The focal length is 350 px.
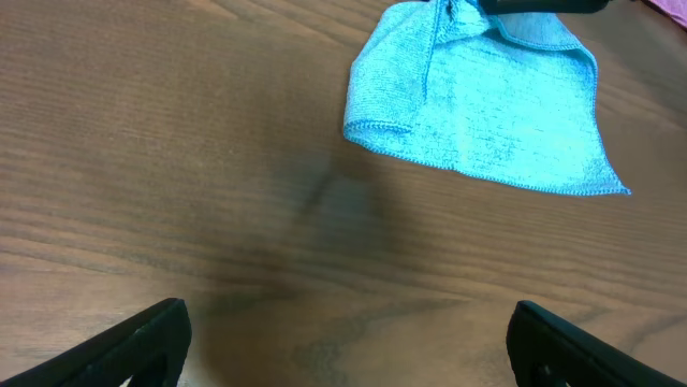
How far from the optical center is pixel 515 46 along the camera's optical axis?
312mm

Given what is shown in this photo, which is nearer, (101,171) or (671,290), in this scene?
(101,171)

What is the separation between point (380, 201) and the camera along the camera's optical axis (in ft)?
0.747

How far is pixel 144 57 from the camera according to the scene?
0.216m

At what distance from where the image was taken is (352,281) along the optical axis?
205 millimetres

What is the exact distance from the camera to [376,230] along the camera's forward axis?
22.0 centimetres

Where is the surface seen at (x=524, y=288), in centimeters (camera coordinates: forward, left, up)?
(23.6, -12.2, -6.4)

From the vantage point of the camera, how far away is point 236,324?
181 mm

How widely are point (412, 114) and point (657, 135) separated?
271mm

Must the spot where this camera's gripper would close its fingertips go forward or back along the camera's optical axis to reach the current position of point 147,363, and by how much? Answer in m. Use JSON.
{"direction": "back", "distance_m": 0.018}

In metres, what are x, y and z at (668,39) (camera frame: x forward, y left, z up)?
(0.405, -0.377, 0.181)

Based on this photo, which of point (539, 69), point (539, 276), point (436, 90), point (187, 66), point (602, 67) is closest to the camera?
point (187, 66)

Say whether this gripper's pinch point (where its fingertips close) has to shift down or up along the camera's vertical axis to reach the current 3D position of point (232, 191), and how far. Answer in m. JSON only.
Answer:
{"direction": "up", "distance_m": 0.035}

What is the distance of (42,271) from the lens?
0.541 feet

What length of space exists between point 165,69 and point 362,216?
15.4cm

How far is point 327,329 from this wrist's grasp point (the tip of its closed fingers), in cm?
10.6

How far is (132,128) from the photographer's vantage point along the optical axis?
0.199 metres

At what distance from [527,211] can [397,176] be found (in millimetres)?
106

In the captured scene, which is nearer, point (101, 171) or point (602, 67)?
point (101, 171)

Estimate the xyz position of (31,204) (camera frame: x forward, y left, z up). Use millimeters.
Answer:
(173, 157, -5)

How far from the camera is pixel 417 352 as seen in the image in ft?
0.662

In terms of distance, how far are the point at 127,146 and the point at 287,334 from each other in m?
0.137

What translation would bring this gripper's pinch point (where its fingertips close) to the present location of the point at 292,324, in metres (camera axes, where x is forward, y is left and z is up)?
(0.093, 0.028, -0.037)

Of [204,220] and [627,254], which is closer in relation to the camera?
[204,220]

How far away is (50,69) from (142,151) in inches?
2.81

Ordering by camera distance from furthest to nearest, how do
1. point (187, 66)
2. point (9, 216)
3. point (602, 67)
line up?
point (602, 67)
point (187, 66)
point (9, 216)
